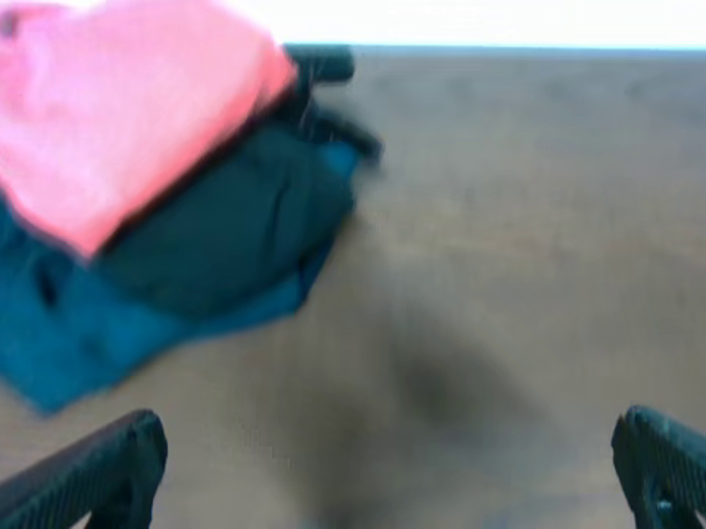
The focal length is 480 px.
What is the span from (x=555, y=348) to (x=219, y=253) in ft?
0.779

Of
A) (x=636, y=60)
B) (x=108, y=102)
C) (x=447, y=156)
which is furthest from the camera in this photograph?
(x=636, y=60)

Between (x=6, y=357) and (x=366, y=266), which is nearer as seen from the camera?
(x=6, y=357)

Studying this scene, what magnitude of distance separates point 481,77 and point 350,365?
391mm

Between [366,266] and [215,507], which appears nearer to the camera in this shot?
[215,507]

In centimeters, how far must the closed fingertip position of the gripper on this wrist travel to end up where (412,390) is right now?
23.6

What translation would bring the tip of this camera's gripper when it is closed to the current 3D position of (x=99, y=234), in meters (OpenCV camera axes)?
(-0.138, -0.050, 0.164)

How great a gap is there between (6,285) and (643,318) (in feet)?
1.416

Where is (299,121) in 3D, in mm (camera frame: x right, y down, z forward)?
(-37, -100, 339)

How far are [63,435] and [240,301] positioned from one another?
143 mm

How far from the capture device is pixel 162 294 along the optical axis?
11.05 inches

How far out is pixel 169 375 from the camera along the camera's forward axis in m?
0.344

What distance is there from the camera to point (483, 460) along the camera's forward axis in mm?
291

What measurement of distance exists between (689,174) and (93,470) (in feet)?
1.710

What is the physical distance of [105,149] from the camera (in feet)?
0.829

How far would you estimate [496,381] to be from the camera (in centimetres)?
32.2

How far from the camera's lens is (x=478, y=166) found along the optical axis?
1.495 feet

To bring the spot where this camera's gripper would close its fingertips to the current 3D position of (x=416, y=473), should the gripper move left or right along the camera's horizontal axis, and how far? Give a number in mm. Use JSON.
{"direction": "right", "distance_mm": 33}

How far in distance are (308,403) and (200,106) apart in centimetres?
19.5

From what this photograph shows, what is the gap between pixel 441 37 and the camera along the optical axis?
601 millimetres

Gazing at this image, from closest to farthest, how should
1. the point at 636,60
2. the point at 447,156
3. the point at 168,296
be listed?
the point at 168,296 → the point at 447,156 → the point at 636,60

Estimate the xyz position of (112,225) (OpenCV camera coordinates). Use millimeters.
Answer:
(-125, -20, 260)

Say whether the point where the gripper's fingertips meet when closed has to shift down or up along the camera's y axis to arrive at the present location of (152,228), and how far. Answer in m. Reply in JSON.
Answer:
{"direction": "up", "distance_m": 0.054}

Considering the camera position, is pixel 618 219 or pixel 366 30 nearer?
pixel 618 219

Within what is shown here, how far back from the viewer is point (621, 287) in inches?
14.21

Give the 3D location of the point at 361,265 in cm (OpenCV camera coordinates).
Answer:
(0.7, 0.1, 39.3)

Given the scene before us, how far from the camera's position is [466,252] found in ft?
1.288
